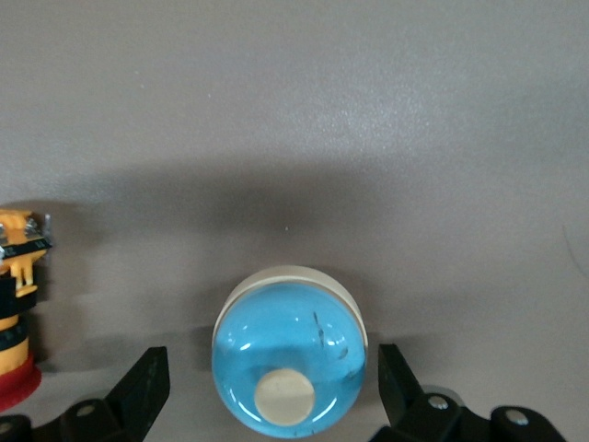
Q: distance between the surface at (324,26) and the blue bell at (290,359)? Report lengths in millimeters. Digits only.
122
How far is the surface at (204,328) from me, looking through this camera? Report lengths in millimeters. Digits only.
157
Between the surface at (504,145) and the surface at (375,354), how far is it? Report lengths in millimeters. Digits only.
102
